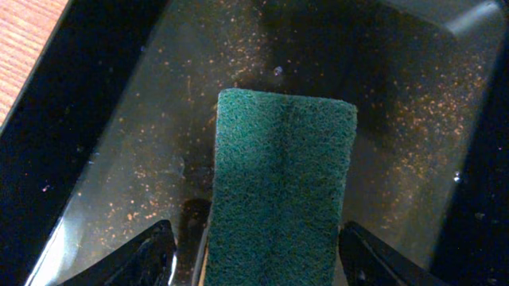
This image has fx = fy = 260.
The side-to-side move that centers the gripper on the sponge is 0.4 inches right.
The sponge is at a depth of 3.7 inches.
